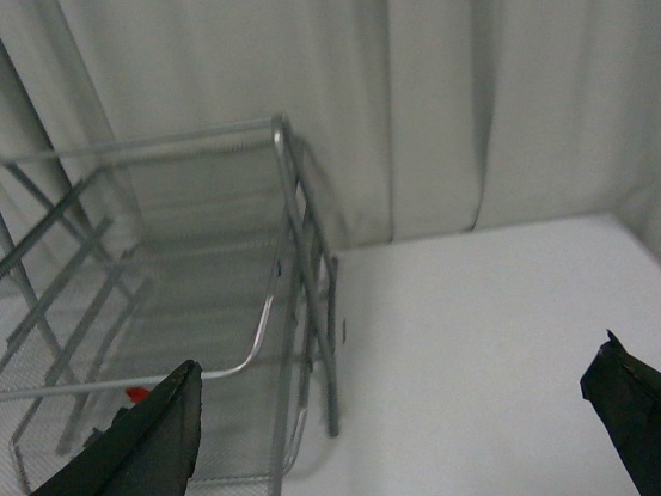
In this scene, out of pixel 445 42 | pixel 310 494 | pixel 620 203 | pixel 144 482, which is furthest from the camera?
pixel 620 203

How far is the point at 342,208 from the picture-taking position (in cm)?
61.8

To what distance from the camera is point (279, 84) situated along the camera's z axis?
51.2 centimetres

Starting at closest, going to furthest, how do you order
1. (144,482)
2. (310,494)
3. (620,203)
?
1. (144,482)
2. (310,494)
3. (620,203)

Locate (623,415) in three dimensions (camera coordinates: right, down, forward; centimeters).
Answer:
(5.5, 3.2, 8.8)

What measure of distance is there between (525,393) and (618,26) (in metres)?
0.384

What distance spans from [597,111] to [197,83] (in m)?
0.448

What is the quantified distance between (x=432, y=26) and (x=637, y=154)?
31.4cm

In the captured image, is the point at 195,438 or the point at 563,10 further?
the point at 563,10

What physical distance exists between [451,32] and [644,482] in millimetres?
479

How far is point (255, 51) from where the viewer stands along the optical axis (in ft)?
1.609

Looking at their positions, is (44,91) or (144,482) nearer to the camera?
(144,482)

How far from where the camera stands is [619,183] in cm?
60.6

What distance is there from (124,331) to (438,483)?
410 mm

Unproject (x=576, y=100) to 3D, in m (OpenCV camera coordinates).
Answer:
(0.278, -0.166, 0.532)

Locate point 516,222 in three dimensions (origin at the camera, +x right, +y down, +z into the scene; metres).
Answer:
(0.254, -0.034, 0.645)

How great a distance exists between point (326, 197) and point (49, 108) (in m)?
0.323

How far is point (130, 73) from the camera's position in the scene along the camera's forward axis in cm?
50.5

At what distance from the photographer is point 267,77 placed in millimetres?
507

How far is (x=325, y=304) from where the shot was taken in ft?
1.887

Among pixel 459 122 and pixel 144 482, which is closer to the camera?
pixel 144 482

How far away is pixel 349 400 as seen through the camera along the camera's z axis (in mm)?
468

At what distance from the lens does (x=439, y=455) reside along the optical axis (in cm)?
41.0
